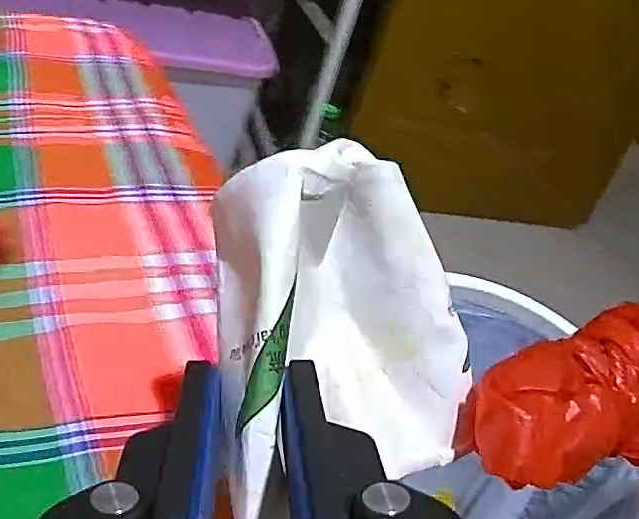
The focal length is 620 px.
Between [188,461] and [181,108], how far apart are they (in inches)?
13.77

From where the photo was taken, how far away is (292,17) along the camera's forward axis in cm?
124.3

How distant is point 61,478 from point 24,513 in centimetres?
1.9

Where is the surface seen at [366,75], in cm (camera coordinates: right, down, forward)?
(9.6, -35.6, 115.6)

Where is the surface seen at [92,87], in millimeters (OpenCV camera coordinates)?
(-152, -116, 382)

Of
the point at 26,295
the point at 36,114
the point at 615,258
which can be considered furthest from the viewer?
the point at 615,258

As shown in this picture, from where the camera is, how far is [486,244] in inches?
55.79

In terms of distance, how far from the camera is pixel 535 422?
14.3cm

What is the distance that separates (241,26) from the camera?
3.620ft

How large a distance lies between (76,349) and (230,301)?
125 mm

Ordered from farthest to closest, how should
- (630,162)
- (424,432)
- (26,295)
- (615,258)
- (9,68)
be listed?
(630,162) → (615,258) → (9,68) → (26,295) → (424,432)

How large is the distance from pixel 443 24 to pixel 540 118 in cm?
38.0

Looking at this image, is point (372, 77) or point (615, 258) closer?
point (372, 77)

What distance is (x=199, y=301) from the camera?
0.868ft

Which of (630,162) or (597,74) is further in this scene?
(630,162)

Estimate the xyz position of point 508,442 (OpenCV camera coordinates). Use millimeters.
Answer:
(47, 45, 141)

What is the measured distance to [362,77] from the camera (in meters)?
1.18

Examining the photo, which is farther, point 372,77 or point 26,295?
point 372,77

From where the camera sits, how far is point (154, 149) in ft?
1.14

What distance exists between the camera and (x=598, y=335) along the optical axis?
177mm

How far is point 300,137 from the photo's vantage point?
111.1 cm

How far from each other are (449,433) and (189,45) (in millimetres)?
954

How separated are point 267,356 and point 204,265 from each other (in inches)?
6.89
